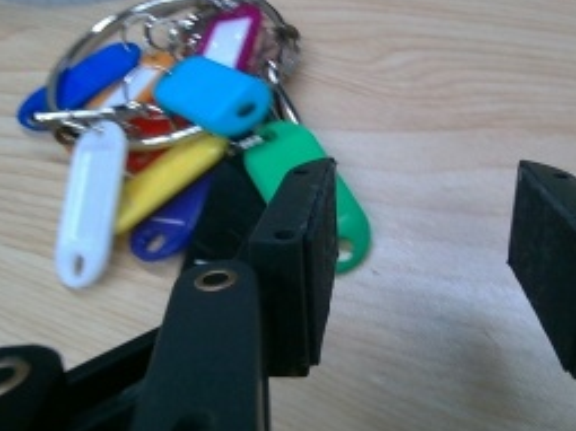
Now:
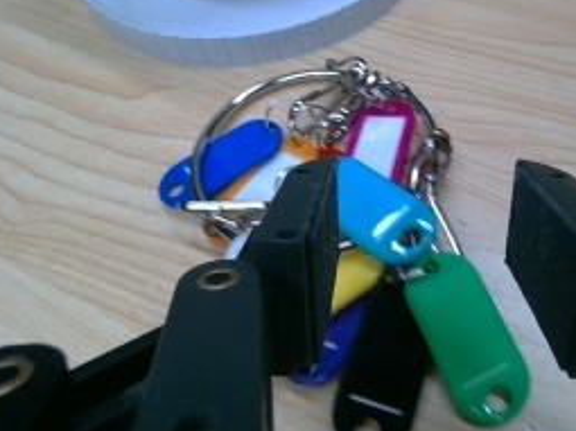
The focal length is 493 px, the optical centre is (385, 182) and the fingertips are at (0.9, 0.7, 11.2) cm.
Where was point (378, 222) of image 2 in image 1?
[220, 104]
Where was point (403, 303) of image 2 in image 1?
[243, 170]
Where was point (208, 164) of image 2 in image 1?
[67, 86]
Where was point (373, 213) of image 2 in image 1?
[216, 97]
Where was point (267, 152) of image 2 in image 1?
[125, 68]
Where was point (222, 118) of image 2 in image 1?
[82, 46]
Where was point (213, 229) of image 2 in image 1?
[63, 136]
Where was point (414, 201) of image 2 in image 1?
[251, 80]
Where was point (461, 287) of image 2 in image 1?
[300, 152]
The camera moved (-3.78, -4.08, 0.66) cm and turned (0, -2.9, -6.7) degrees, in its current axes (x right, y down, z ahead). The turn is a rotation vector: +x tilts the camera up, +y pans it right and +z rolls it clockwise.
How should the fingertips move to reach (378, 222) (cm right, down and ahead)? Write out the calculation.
Same point in image 1: (220, 104)
Lens distortion: small
Without the rotation = (220, 104) rotated by (0, 2.9, 6.7) degrees = (257, 88)
Disparity in y = 88 - 222 = -134 px
Pixels from centre = 88 - 182 = -94 px
Depth = (focal length * move down - pixels from centre * move ahead) / disparity = (493 * (-4.08) - (-94) * 0.66) / (-134) = (-2011.44 - (-62.04)) / (-134) = -1949.4 / (-134) = 14.5 cm
Right of the camera = (x - centre x) * depth / focal length = (378 - 385) * 14.5 / 493 = -0.2 cm
Down from the camera = (y - centre y) * depth / focal length = (222 - 182) * 14.5 / 493 = 1.2 cm
Offset = (right, down, depth) - fingertips = (-0.2, 1.2, 14.5) - (0.9, 0.7, 11.2) = (-1.1, 0.5, 3.3) cm
Would the fingertips close on that exact spot? no
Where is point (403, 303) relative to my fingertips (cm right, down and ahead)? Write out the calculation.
Same point in image 1: (243, 170)
Lens distortion: small
Without the rotation = (243, 170) rotated by (0, 2.9, 6.7) degrees = (272, 155)
Disparity in y = 155 - 303 = -148 px
Pixels from centre = 155 - 182 = -27 px
Depth = (focal length * move down - pixels from centre * move ahead) / disparity = (493 * (-4.08) - (-27) * 0.66) / (-148) = (-2011.44 - (-17.82)) / (-148) = -1993.62 / (-148) = 13.5 cm
Right of the camera = (x - centre x) * depth / focal length = (403 - 385) * 13.5 / 493 = 0.5 cm
Down from the camera = (y - centre y) * depth / focal length = (303 - 182) * 13.5 / 493 = 3.3 cm
Offset = (right, down, depth) - fingertips = (0.5, 3.3, 13.5) - (0.9, 0.7, 11.2) = (-0.4, 2.6, 2.3) cm
Would the fingertips close on that exact spot? no
